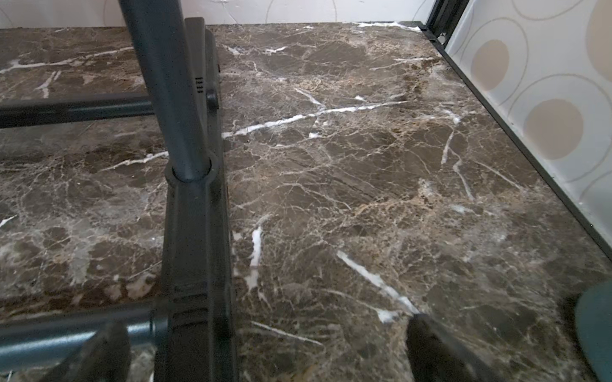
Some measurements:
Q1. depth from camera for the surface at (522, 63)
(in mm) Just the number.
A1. 349

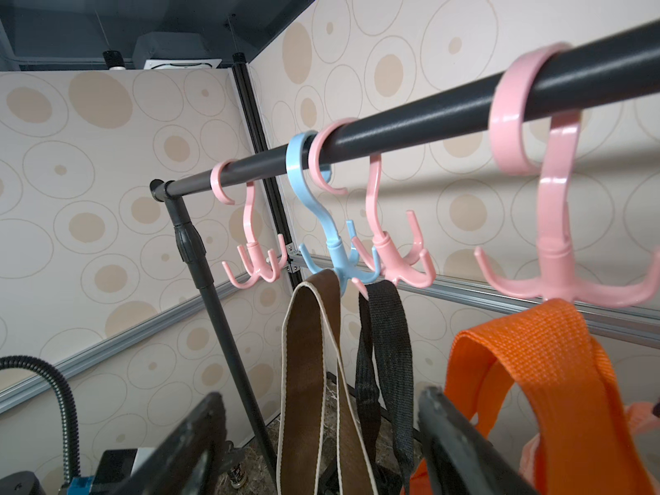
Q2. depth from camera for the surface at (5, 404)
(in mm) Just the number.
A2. 490

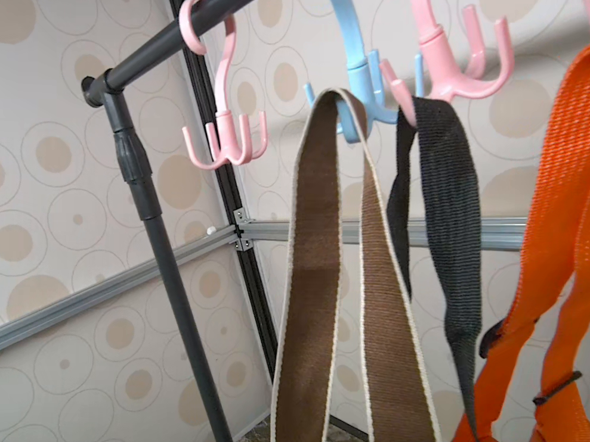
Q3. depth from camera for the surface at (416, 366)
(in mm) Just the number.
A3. 204

